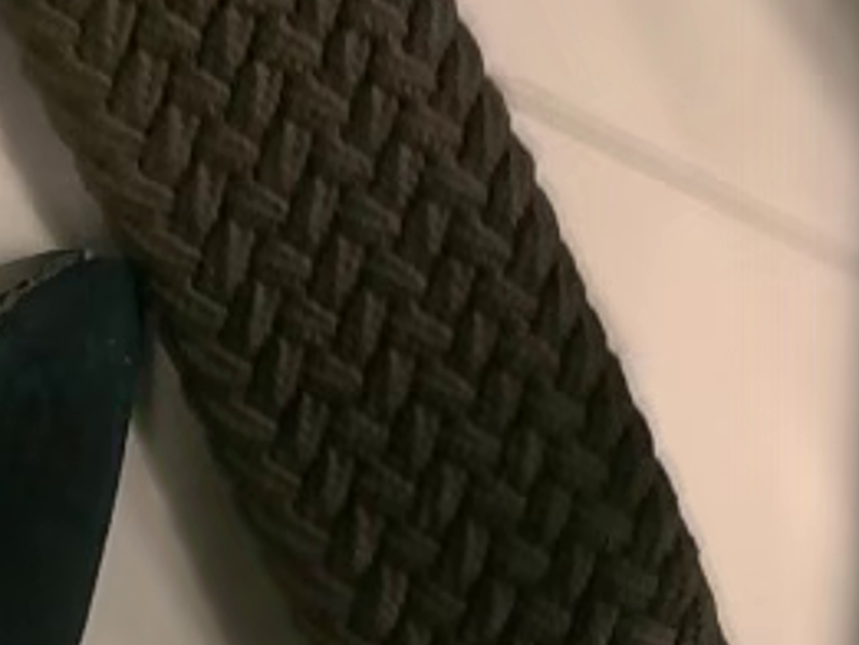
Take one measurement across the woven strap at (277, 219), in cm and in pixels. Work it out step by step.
Physical span ≈ 3.0 cm
Opposite edges: (150, 285), (501, 105)
Span in pixels = √((501 − 150)² + (285 − 105)²) = 394 px
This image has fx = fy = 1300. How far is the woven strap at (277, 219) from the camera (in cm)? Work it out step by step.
Distance from the camera = focal length × physical span ÷ span in pixels = 1300 × 3.0 ÷ 394 = 9.9 cm
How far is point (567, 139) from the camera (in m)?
0.117
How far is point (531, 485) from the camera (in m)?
0.102
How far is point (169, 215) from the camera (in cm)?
9.5
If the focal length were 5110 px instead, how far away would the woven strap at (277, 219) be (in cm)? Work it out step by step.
Distance from the camera = focal length × physical span ÷ span in pixels = 5110 × 3.0 ÷ 394 = 38.9 cm
